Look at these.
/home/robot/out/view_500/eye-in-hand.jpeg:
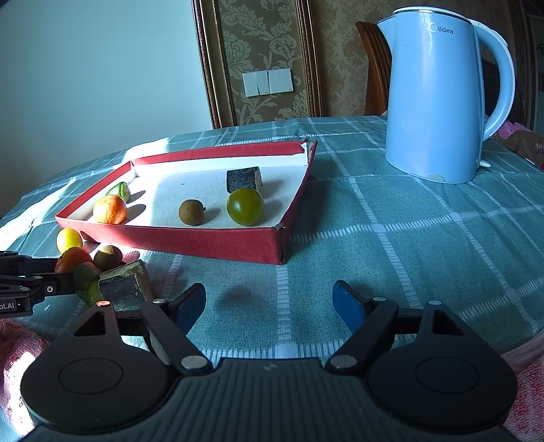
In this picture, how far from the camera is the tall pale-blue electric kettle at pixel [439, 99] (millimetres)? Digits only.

228

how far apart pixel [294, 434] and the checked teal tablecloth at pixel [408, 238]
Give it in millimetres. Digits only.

201

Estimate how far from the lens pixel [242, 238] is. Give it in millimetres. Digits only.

179

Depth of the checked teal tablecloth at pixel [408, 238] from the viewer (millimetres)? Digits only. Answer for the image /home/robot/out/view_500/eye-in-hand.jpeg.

196

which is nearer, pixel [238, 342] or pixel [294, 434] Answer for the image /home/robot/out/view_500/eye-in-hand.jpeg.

pixel [294, 434]

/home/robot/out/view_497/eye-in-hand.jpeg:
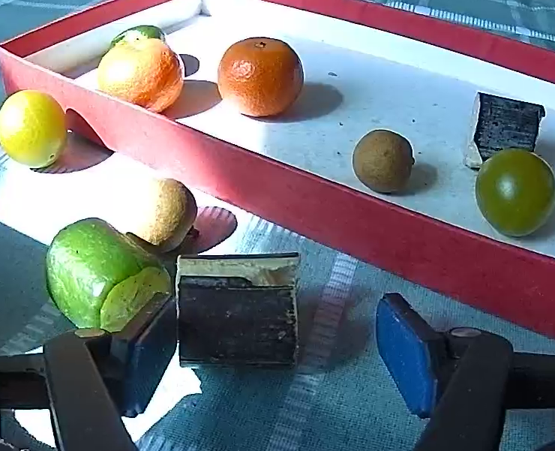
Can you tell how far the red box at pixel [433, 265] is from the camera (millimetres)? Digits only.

186

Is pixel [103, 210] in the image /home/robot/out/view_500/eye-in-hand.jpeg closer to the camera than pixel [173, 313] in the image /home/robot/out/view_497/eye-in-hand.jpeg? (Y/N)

N

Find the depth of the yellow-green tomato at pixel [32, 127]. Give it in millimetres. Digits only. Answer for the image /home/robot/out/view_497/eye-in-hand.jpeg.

227

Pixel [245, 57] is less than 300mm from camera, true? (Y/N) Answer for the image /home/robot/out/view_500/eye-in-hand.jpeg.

N

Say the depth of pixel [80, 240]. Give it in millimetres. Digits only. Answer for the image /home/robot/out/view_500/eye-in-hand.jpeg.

231

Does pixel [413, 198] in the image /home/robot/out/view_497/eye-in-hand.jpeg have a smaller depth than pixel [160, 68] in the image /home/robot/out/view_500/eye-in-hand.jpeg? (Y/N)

Y

